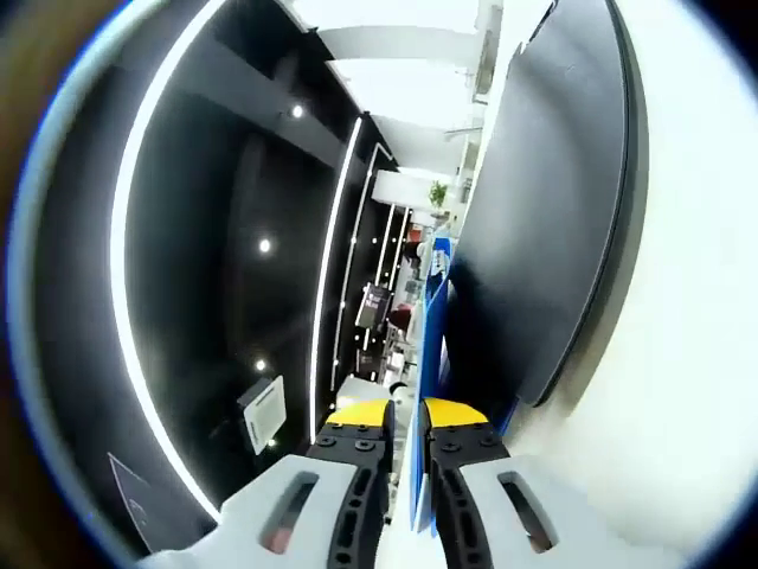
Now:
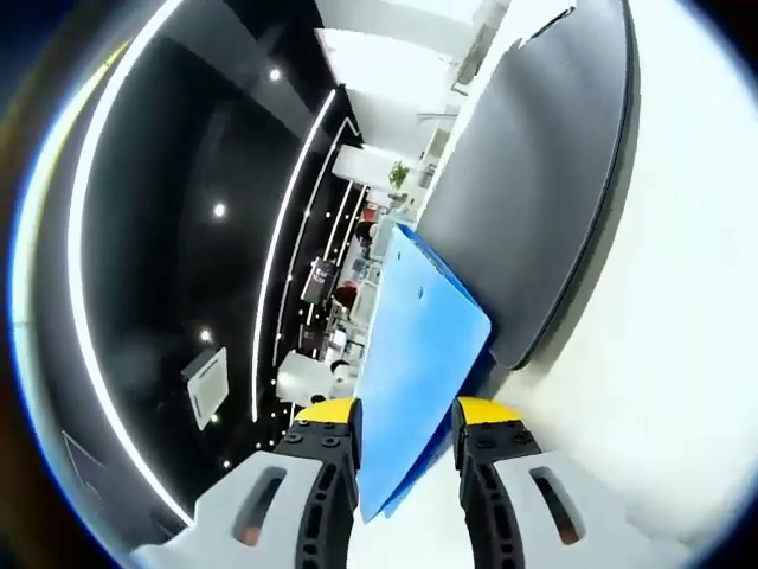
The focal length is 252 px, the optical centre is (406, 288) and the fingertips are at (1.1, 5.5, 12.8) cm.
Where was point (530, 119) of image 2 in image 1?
[549, 122]
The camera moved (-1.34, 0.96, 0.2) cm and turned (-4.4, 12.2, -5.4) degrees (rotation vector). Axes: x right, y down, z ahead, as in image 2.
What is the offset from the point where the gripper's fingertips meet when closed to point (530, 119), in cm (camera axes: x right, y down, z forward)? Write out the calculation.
Same point in image 1: (549, 122)
Lens distortion: too large to triangulate
Depth ≈ 13.9 cm
Right of the camera ≈ 9.2 cm
Down from the camera ≈ -12.6 cm
From the fingertips = (right, down, depth) - fingertips = (9.2, -12.6, 13.9) - (1.1, 5.5, 12.8) = (8.1, -18.1, 1.1) cm
Between the fingers? no
